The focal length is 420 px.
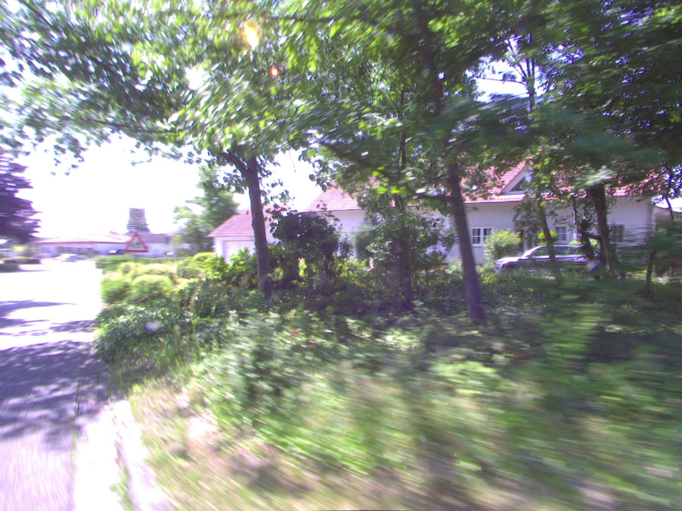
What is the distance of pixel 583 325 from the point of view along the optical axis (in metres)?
3.68

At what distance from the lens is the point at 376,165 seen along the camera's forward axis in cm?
564

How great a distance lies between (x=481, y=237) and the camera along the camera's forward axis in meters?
26.0

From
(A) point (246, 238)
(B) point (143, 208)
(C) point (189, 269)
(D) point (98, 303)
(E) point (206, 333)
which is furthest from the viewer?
(A) point (246, 238)

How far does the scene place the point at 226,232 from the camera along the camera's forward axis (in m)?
32.4

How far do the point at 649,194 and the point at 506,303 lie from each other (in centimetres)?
405

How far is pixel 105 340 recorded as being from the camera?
7.03 metres

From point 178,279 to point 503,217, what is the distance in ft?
61.8

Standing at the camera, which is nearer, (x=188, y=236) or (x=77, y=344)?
(x=77, y=344)

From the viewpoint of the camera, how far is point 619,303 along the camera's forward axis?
12.2 ft

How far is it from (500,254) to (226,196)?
77.0ft

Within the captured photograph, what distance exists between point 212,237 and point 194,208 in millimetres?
3361

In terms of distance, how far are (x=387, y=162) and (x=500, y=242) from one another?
18858 millimetres

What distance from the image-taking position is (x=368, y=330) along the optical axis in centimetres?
545

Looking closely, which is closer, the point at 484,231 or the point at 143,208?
the point at 143,208

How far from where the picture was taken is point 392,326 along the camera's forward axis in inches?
266

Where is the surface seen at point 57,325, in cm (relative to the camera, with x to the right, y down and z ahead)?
(-621, 148, 953)

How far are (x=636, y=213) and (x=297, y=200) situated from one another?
19665 millimetres

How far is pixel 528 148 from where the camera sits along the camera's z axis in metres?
4.40

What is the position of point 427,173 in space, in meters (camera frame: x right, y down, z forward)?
(3.45, -3.11, 16.55)

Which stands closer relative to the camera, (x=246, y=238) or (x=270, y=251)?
(x=270, y=251)

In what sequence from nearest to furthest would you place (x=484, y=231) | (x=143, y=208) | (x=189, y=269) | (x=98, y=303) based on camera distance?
(x=98, y=303) < (x=143, y=208) < (x=189, y=269) < (x=484, y=231)

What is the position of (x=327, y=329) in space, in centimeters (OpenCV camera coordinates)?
(-21, 109, 642)
